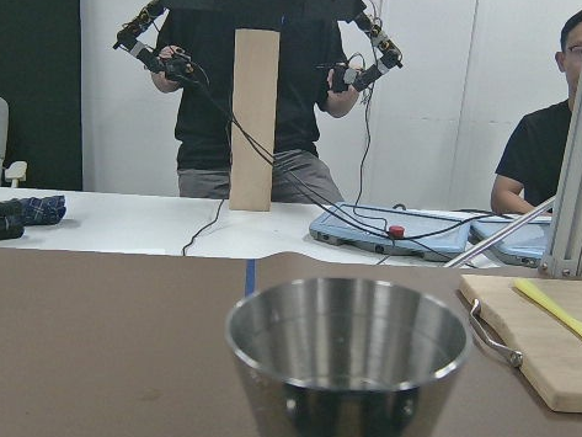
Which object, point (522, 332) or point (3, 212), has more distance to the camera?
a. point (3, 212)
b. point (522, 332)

a.

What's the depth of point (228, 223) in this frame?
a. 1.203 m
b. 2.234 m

a.

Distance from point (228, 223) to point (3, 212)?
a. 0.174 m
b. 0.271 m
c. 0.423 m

c.

